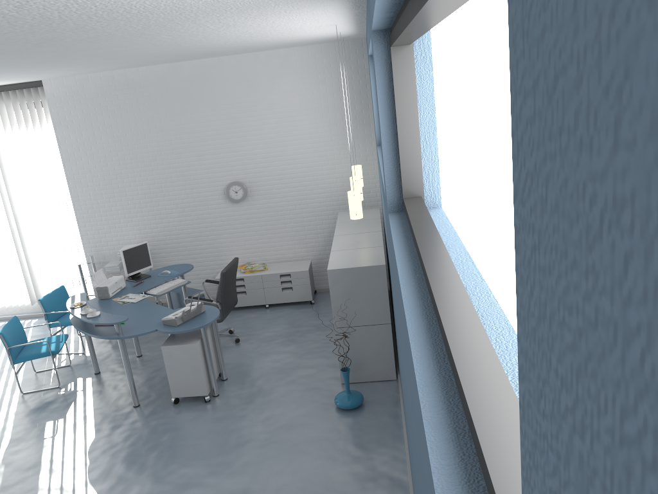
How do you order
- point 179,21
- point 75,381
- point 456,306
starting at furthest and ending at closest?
point 75,381, point 179,21, point 456,306

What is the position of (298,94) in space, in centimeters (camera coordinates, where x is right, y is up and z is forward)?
(-38, 191, 714)

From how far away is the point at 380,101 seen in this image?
303 cm

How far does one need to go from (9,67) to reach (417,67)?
4033mm

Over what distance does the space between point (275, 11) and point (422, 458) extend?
2.94m

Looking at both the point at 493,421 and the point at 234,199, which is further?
the point at 234,199

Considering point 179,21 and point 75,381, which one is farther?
point 75,381

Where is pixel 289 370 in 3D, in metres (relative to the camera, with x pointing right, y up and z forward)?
(-0.40, -1.25, 5.77)

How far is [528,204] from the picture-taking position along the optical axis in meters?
0.21

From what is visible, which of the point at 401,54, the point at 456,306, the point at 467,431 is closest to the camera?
the point at 467,431

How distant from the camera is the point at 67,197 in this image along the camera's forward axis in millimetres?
7785

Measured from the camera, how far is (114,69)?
7061 mm

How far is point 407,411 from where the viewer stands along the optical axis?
10.6ft

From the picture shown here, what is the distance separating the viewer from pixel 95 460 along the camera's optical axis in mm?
4686

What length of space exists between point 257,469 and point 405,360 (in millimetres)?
2470

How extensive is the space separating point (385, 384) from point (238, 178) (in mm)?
3550

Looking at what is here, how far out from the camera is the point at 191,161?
7472 mm

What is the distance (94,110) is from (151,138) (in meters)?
0.81

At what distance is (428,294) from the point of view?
1.97 m

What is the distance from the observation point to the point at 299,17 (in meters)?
4.04

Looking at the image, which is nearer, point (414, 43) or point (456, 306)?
point (456, 306)

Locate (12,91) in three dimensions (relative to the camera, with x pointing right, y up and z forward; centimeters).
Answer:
(-414, 203, 746)

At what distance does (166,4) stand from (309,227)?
16.1 ft
